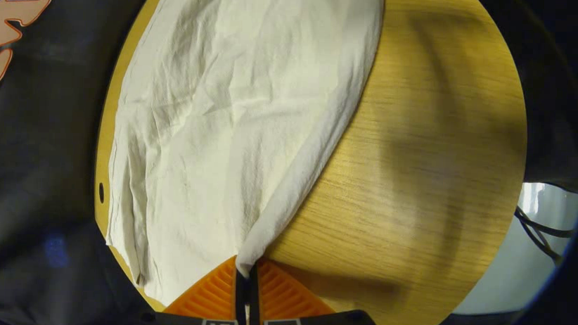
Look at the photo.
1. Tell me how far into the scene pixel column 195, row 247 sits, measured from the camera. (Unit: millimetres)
roughly 156 millimetres
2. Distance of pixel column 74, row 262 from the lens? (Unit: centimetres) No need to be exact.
roughly 34 centimetres
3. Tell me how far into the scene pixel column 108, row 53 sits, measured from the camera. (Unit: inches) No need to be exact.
roughly 16 inches
